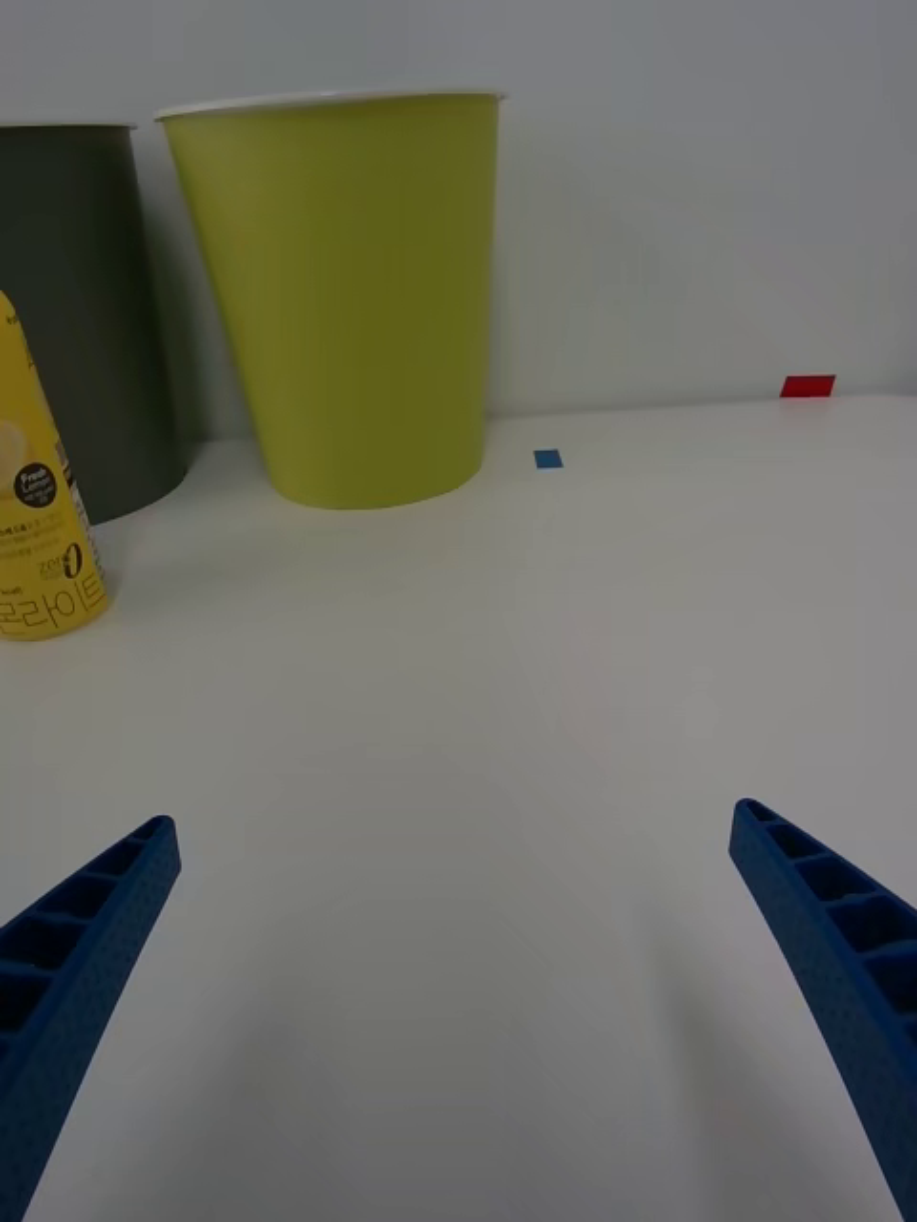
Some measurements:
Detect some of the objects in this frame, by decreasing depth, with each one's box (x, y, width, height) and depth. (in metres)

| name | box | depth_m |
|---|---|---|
| dark gray cup | [0, 124, 185, 399] | 0.434 |
| yellow-green paper cup | [157, 92, 344, 416] | 0.399 |

